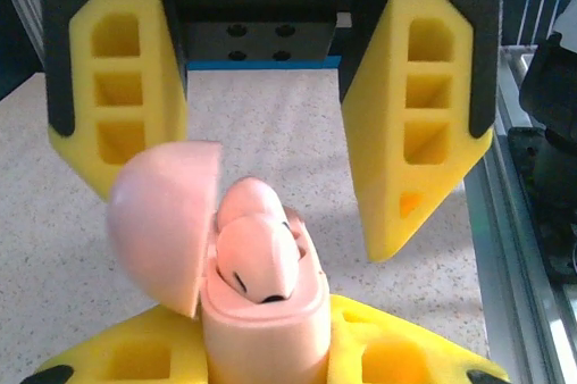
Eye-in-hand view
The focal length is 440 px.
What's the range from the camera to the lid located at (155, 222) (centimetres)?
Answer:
It's roughly 6.1 centimetres from the lens.
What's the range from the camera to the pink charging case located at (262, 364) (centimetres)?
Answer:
It's roughly 6.1 centimetres from the lens.
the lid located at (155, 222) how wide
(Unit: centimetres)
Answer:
Roughly 1.5 centimetres.
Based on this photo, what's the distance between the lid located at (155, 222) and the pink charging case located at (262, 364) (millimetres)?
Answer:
That's roughly 25 millimetres.
